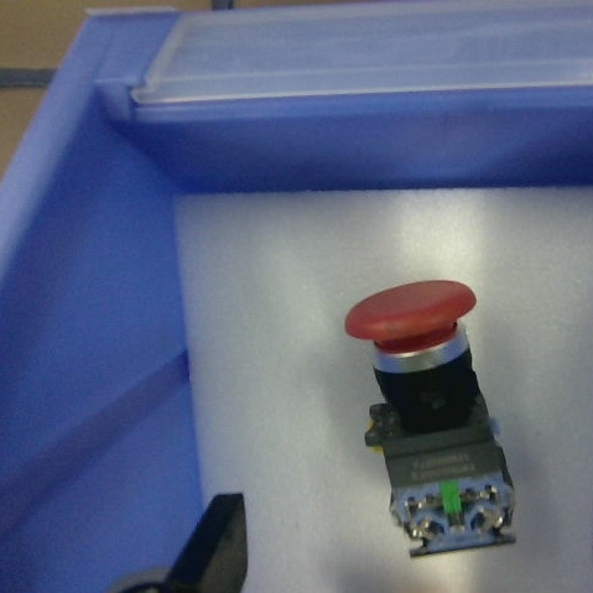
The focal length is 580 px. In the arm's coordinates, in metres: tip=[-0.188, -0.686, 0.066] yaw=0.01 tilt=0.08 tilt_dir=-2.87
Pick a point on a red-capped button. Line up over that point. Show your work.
Red-capped button: at (427, 388)
Going straight down, the gripper lands at: (418, 475)
Error right in the picture: about 0.003 m
Error up in the picture: about 0.028 m
Picture right, in the arm's axes = (cos(yaw), sin(yaw)) = (cos(0.01), sin(0.01)) = (1.000, 0.010)
Picture up, in the arm's axes = (-sin(yaw), cos(yaw)) = (-0.010, 1.000)
Move = error right * picture right + error up * picture up = 0.003 * (1.000, 0.010) + 0.028 * (-0.010, 1.000) = (0.003, 0.028) m
Goal = tip + move = (-0.188, -0.686) + (0.003, 0.028) = (-0.185, -0.658) m
Distance to move = sqrt(0.003^2 + 0.028^2) = 0.028 m
Lined up before moving (within 0.02 m)? 0.028 >= 0.02, so no
